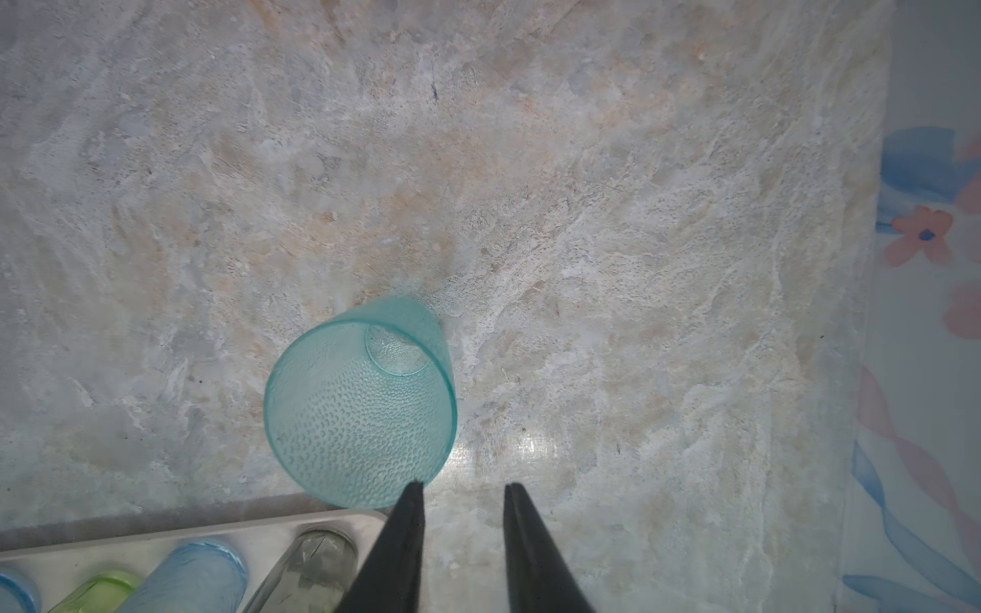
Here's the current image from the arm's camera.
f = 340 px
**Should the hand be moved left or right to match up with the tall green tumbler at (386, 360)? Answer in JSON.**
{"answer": "left"}

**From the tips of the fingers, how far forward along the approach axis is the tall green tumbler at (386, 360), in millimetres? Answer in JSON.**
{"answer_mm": 152}

